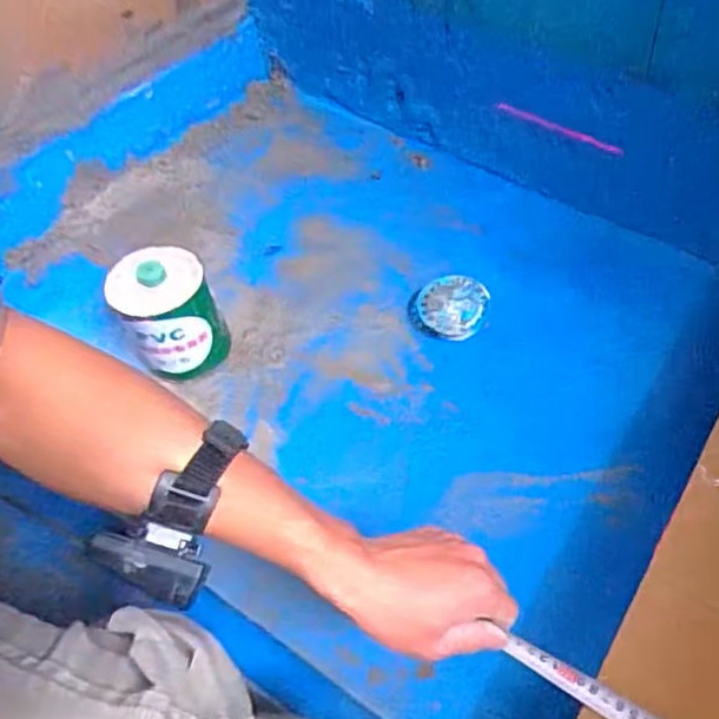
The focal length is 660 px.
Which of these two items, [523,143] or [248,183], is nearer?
[523,143]

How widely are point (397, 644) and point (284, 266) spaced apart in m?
0.575

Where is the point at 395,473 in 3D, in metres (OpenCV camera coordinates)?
(0.043, 0.121, 0.700)

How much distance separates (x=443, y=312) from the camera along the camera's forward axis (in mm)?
776

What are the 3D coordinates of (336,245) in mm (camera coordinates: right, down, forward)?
(-24, -155, 915)

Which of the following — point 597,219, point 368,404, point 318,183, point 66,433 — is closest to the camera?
point 66,433

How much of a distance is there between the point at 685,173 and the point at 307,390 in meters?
0.530

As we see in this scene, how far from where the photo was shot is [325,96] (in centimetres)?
108.8

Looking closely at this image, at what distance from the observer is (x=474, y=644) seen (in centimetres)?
46.0

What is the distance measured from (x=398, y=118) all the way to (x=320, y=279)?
32.6 cm

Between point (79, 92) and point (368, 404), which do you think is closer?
point (368, 404)

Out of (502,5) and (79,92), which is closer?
(502,5)

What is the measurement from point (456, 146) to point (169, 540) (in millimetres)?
731

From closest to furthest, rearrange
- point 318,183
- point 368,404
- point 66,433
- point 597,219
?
point 66,433
point 368,404
point 597,219
point 318,183

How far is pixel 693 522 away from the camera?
50.6 centimetres

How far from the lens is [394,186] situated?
982 millimetres

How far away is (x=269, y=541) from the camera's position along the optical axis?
0.417m

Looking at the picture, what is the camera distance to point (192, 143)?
106.8 cm

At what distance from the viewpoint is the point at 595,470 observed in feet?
2.143

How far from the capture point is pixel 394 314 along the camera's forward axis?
82.2cm

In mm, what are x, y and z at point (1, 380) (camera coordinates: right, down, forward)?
(-187, 11, 388)

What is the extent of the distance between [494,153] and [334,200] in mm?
244

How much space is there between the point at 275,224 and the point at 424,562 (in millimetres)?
633
